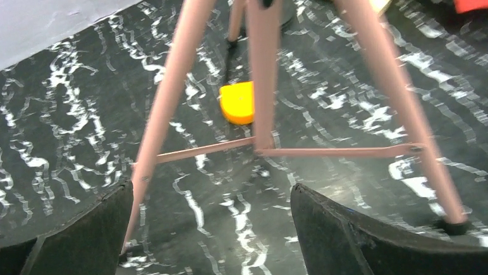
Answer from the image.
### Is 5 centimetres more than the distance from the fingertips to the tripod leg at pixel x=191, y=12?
no

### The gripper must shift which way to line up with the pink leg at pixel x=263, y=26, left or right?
I'm going with right.

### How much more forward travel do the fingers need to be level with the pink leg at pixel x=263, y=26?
8.7 centimetres from the fingertips.

